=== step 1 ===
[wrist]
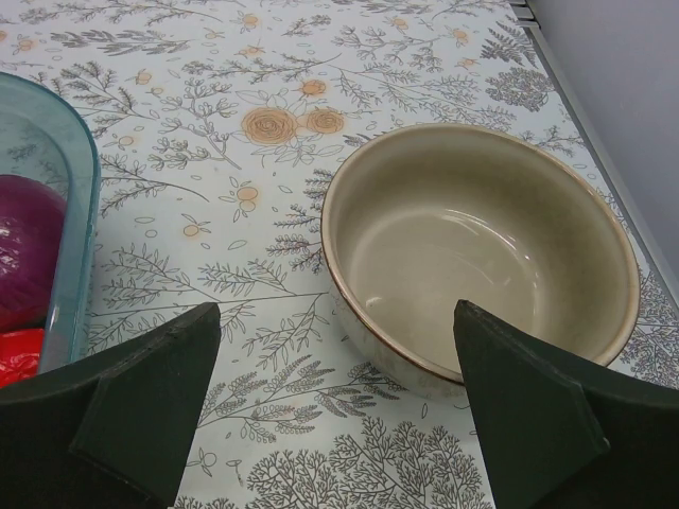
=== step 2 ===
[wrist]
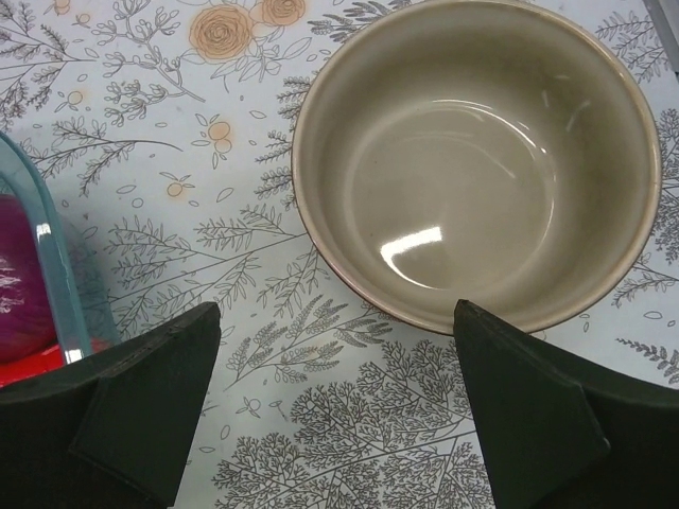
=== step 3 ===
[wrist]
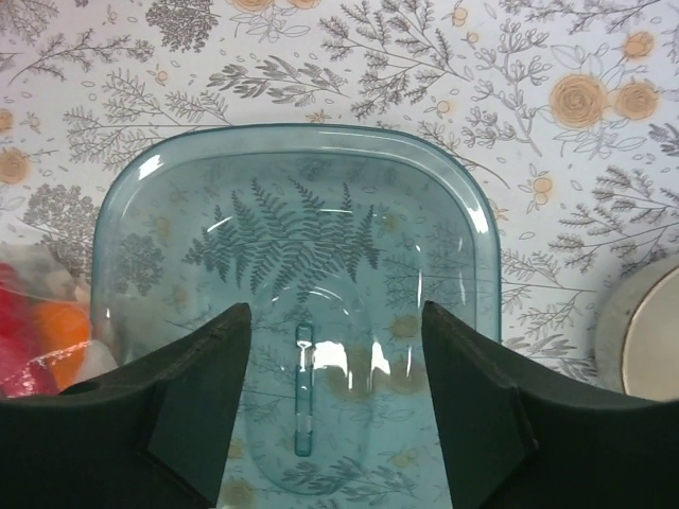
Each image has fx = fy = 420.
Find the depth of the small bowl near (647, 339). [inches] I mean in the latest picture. 11.7
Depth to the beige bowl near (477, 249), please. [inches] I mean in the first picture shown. 9.3
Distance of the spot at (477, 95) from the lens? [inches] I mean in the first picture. 13.4
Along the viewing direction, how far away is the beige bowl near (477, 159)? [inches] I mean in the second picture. 8.2
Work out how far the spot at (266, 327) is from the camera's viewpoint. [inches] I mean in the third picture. 13.1
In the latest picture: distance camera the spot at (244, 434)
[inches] 13.3
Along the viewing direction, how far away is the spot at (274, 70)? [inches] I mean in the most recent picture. 12.7
